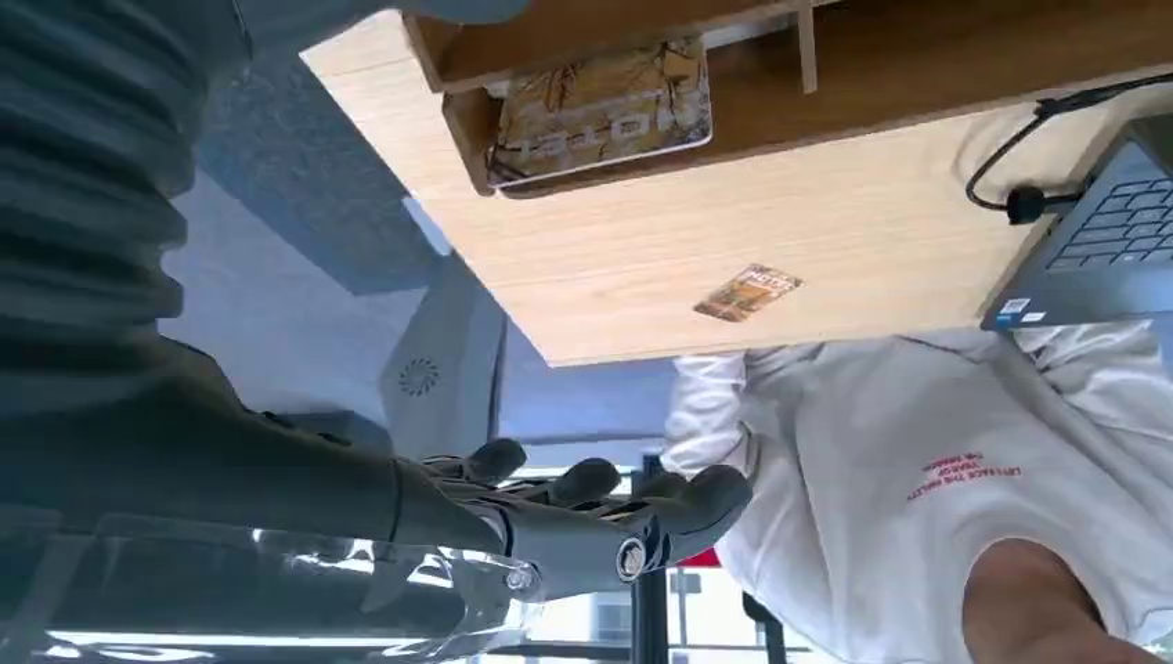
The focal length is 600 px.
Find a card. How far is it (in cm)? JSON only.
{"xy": [605, 114], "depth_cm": 14.3}
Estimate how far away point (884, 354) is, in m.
0.853
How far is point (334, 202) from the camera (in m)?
1.595
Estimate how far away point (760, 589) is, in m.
0.806
